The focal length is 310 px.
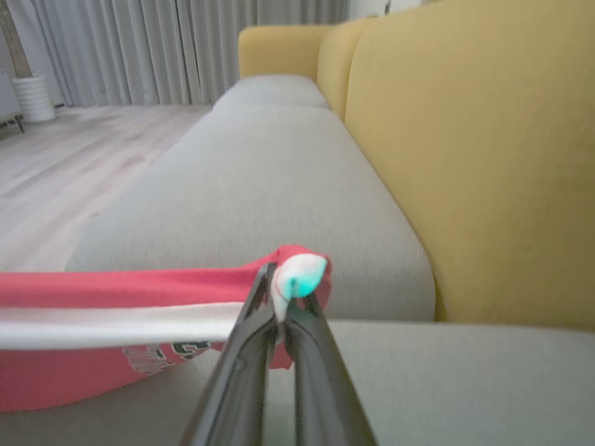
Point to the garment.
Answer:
(35,288)

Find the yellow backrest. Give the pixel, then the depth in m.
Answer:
(501, 154), 0.382 m

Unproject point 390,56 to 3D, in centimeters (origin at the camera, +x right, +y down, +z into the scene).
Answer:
(23.4, -42.4, 82.5)

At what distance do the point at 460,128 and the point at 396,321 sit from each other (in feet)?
0.968

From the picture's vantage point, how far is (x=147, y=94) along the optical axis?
3.165 metres

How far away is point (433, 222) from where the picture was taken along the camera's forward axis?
20.34 inches

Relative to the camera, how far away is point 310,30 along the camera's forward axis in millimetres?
2286

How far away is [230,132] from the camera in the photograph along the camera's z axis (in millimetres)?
935

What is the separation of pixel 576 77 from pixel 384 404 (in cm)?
34.9

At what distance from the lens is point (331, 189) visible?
23.71 inches

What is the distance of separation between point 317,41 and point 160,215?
86.51 inches

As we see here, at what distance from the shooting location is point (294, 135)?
0.919 meters

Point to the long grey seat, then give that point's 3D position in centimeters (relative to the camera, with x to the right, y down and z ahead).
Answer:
(264, 179), at (-6.5, -8.5, 61.8)

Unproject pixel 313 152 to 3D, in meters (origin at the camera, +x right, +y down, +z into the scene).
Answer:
(0.040, -0.176, 0.793)

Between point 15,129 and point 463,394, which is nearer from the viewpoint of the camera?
point 463,394

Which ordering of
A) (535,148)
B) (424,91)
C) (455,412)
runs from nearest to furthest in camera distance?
(455,412), (535,148), (424,91)

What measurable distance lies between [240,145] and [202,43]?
275.8 cm

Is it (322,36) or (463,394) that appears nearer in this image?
(463,394)

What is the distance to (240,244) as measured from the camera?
0.439 metres

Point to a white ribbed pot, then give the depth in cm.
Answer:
[33,98], 241.7 cm

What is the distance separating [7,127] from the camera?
242.9 cm
